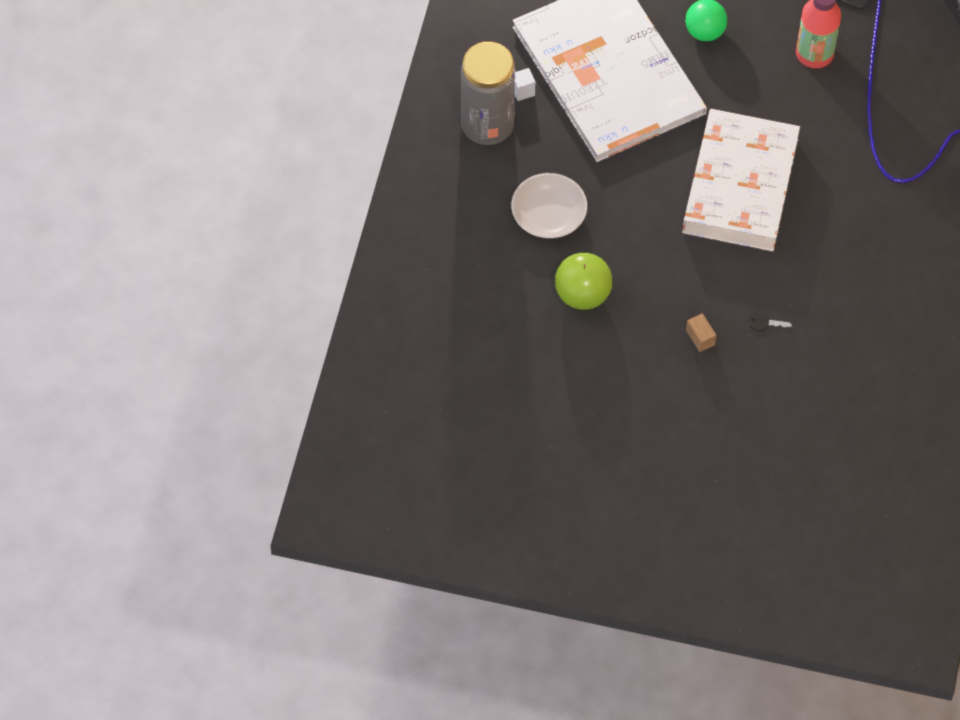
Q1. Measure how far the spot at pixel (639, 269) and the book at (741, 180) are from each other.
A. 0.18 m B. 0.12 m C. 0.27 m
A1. A

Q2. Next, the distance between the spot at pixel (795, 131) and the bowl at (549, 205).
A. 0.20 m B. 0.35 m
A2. B

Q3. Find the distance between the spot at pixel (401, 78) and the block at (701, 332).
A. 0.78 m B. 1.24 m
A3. B

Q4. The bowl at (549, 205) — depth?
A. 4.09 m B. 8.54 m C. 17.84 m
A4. A

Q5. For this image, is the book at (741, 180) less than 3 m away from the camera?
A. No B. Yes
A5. A

